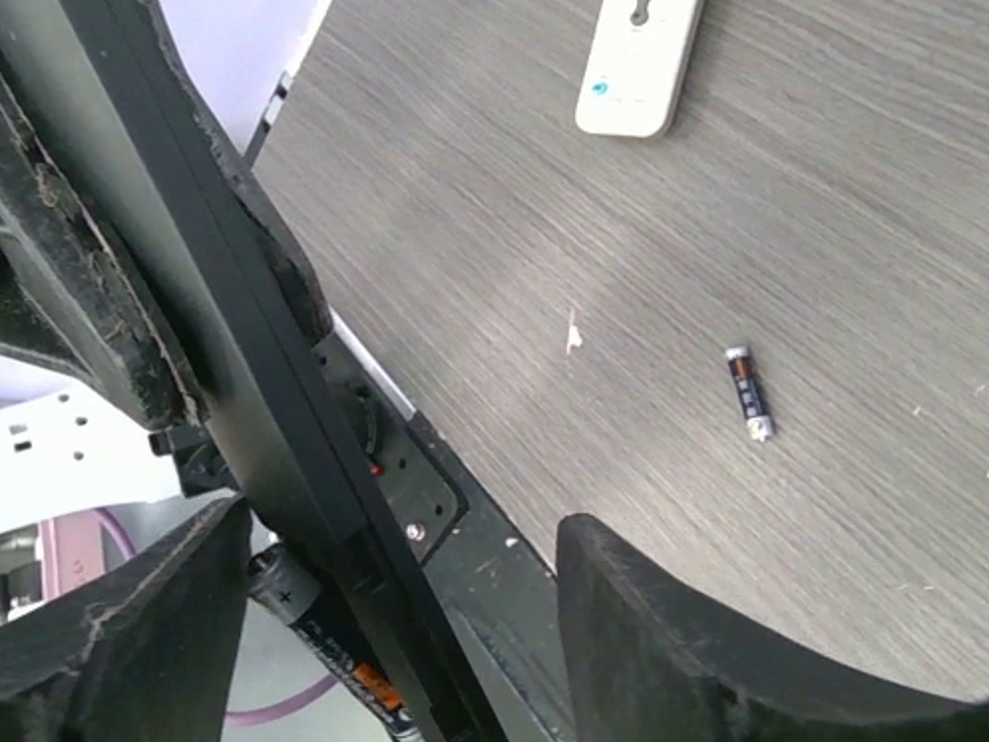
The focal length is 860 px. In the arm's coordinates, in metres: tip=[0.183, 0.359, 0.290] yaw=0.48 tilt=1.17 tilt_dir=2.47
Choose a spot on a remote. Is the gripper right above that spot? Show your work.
Remote: at (633, 12)
Going straight down, the gripper lands at: (401, 521)
Gap right in the picture ≈ -0.087 m, ignoring height (the point only appears right of the landing spot because of the viewpoint)
Gap up in the picture ≈ 0.243 m
Picture right, in the arm's axes = (cos(yaw), sin(yaw)) = (cos(0.48), sin(0.48)) = (0.887, 0.462)
Picture up, in the arm's axes = (-sin(yaw), cos(yaw)) = (-0.462, 0.887)
Move = gap right × picture right + gap up × picture up = -0.087 × (0.887, 0.462) + 0.243 × (-0.462, 0.887) = (-0.189, 0.175) m
New position = tip + move = (0.183, 0.359) + (-0.189, 0.175) = (-0.006, 0.534) m
Length of the move = √((-0.189)² + 0.175²) = 0.258 m
Lined up (within 0.02 m)? 0.258 ≥ 0.02, so no
